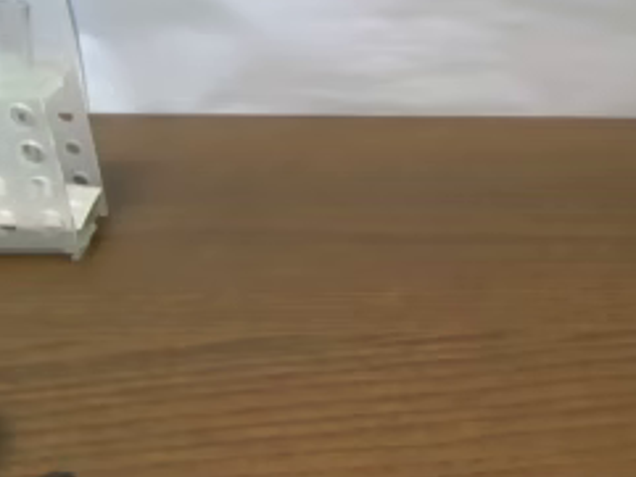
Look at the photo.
[request] the depth at point [376, 467] (cm)? Round it.
[reply] 34 centimetres
[request] camera distance: point [386, 256] less than point [175, 43]?
[reply] yes
[request] In this picture, how far from the camera is point [397, 438] (cm)? Round it.
[reply] 35 centimetres
[request] For this image, determine the depth of point [571, 449]. (Unit: cm) Round it.
[reply] 34 centimetres
